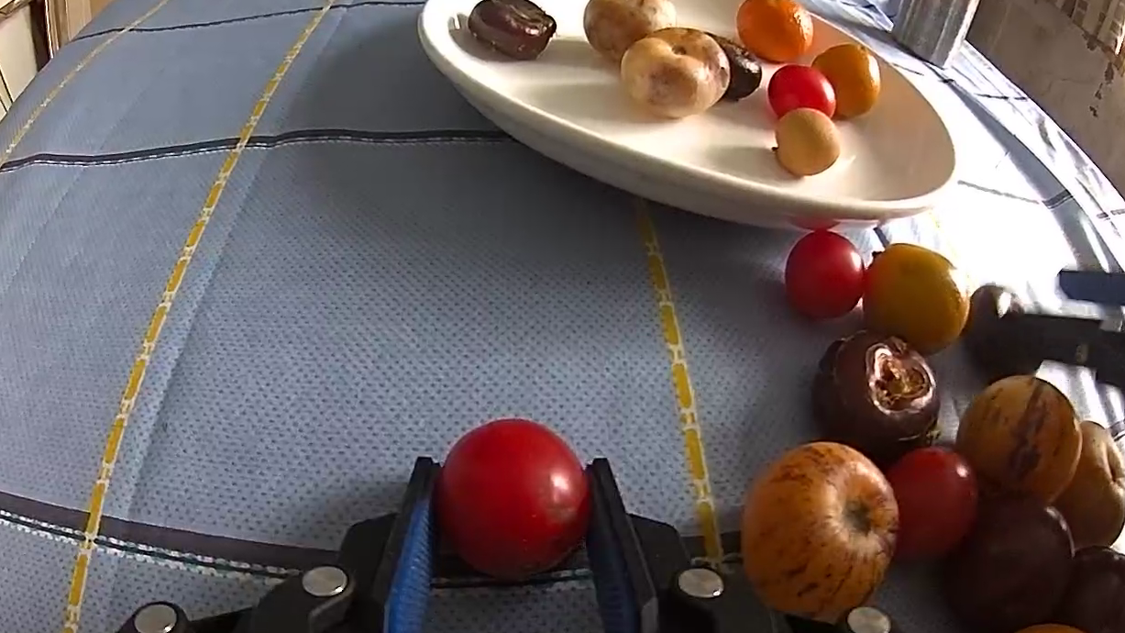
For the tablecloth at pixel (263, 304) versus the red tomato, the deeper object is the tablecloth.
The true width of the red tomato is 1.1 in.
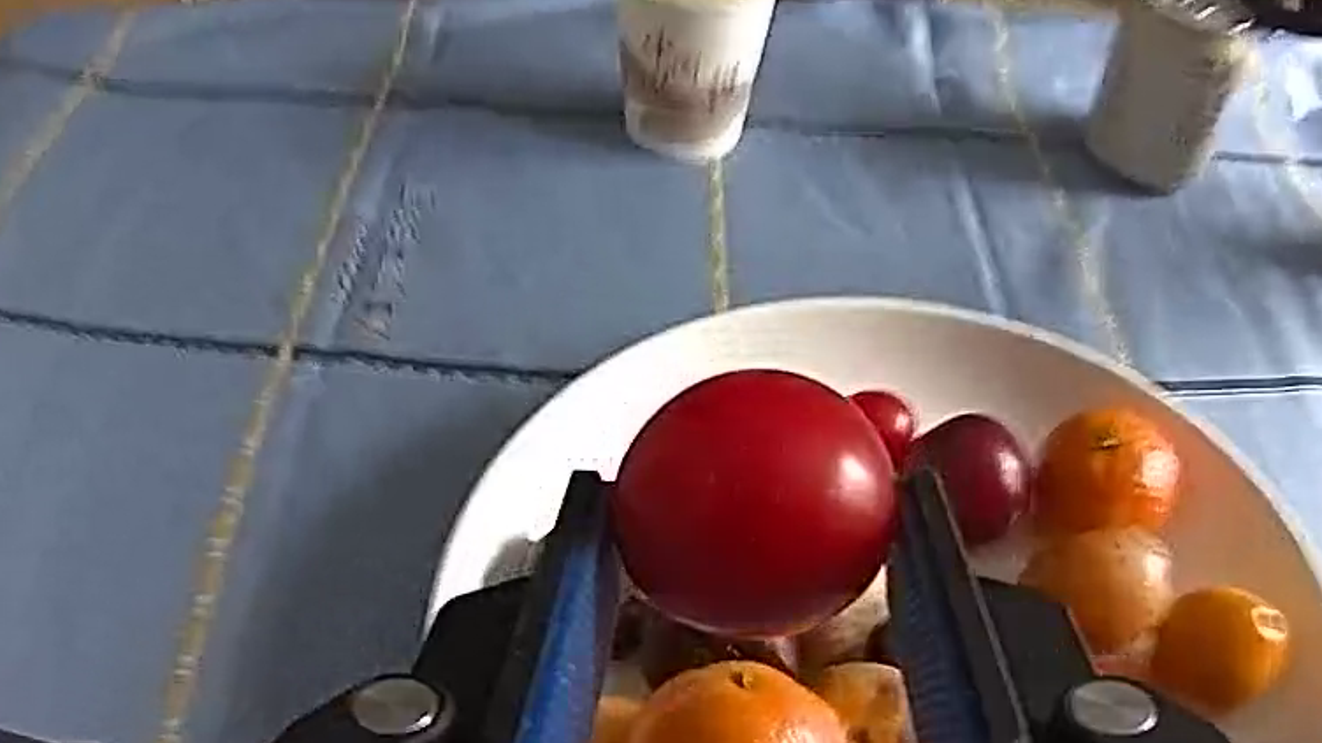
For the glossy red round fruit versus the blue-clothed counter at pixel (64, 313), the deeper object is the blue-clothed counter.
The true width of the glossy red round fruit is 1.2 in.
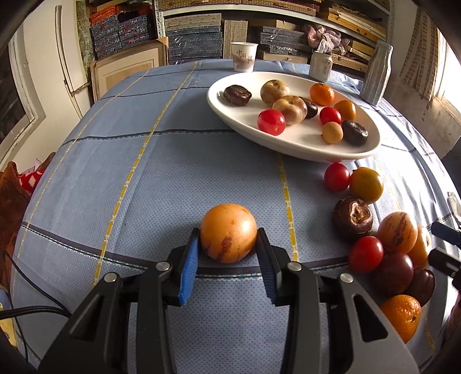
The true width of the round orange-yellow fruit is 1.4 in.
